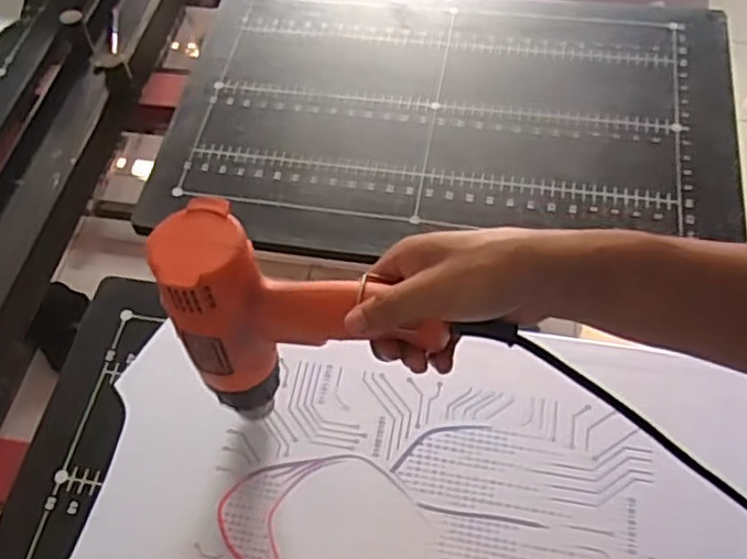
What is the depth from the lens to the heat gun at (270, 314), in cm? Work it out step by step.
Opposite edges: (151, 232), (343, 338)
Actual size parallel to the image plane ≈ 14.7 cm
Size in the image = sqrt((343 - 151)^2 + (338 - 232)^2) = 219 px
Focal length ≈ 730 px
Depth = focal length * actual size / size in the image = 730 * 14.7 / 219 = 49.0 cm
